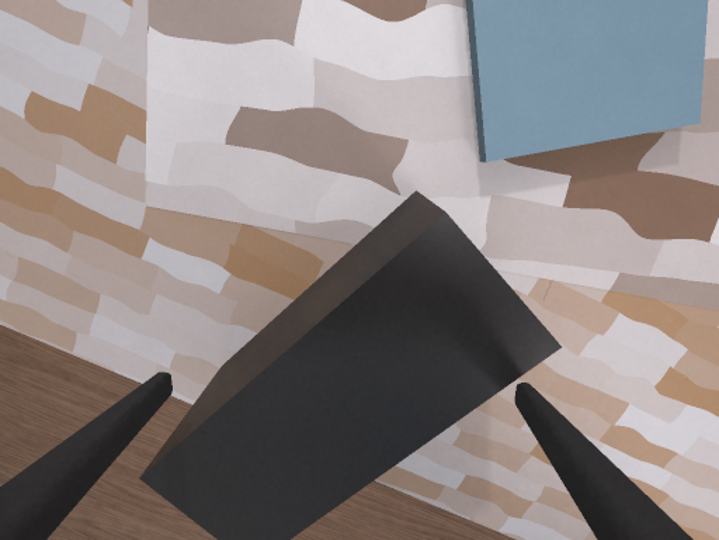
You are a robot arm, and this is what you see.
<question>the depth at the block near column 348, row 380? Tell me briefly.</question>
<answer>0.105 metres, roughly.</answer>
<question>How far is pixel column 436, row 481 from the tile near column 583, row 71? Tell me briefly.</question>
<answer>~0.195 metres</answer>
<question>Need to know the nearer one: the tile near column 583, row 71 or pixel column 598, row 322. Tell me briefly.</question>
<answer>That would be the tile near column 583, row 71.</answer>
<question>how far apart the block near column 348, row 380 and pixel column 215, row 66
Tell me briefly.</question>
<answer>It comes to 0.127 metres.</answer>
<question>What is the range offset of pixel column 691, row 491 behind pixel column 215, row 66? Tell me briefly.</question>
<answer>Estimated 0.047 metres.</answer>
